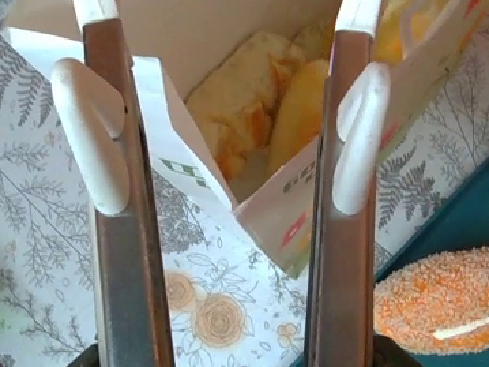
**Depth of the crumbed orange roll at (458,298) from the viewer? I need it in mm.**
318 mm

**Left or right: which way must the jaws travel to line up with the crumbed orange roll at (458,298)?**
Right

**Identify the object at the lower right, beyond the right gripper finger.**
It is an orange, crumb-coated item that looks like a bread roll or pastry.

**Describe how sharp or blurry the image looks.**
Slightly soft and grainy

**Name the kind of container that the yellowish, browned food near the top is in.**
An open paper bag or carton

